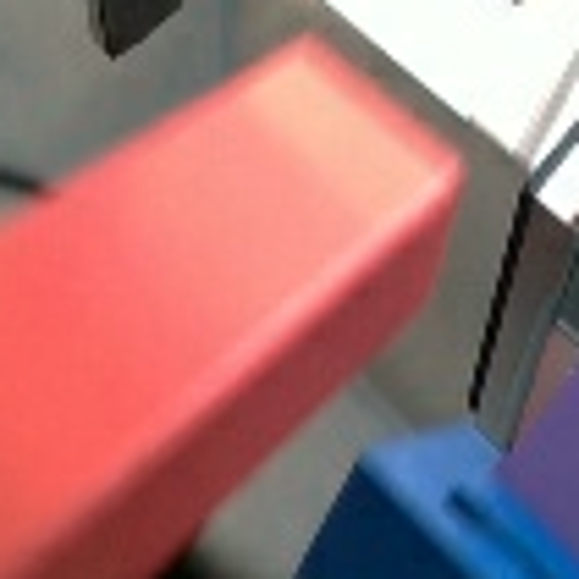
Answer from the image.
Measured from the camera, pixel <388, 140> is 15.6 centimeters away.
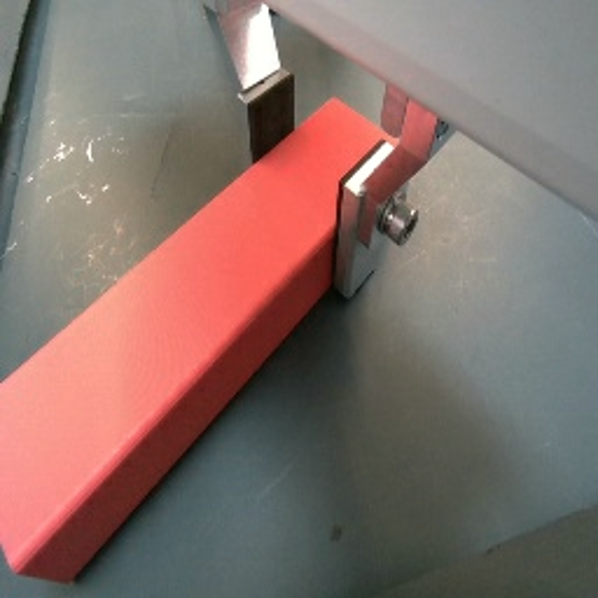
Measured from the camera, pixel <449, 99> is 6.5 centimeters away.
